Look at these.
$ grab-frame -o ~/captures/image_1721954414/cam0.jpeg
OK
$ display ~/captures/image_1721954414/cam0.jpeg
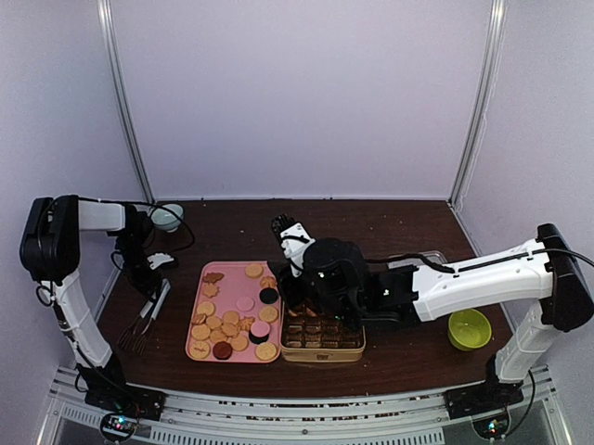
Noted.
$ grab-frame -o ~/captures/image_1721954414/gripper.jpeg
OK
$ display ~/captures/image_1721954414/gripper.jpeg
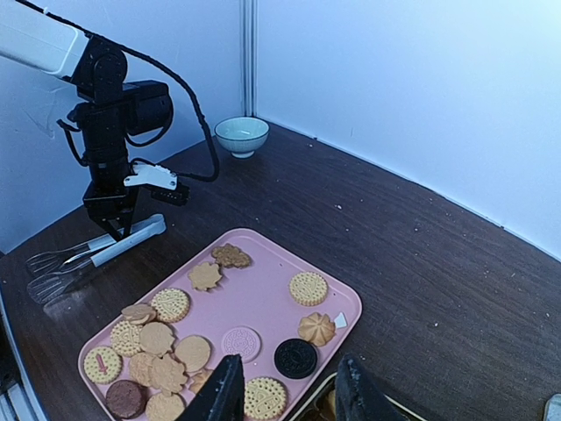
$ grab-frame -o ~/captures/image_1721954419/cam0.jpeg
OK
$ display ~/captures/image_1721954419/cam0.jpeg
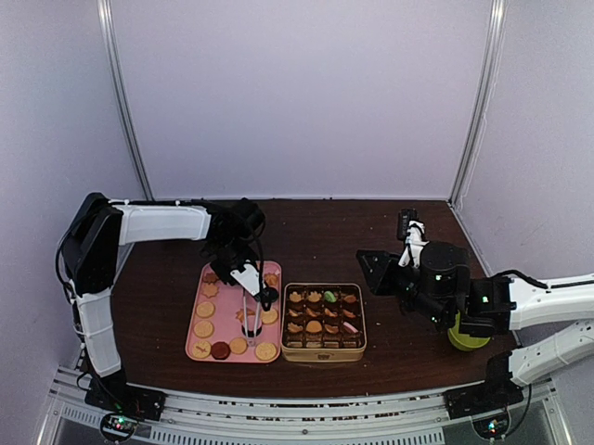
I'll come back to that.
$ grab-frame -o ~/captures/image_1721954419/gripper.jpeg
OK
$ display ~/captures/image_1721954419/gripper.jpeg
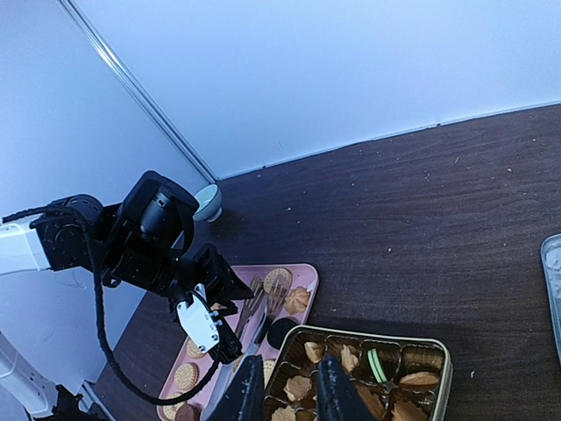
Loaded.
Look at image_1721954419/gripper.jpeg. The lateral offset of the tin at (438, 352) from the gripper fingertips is fourteen centimetres to the right.
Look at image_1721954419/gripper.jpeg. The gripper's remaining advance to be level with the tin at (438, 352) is nine centimetres.
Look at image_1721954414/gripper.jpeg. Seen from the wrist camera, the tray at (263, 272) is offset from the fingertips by three centimetres to the left.
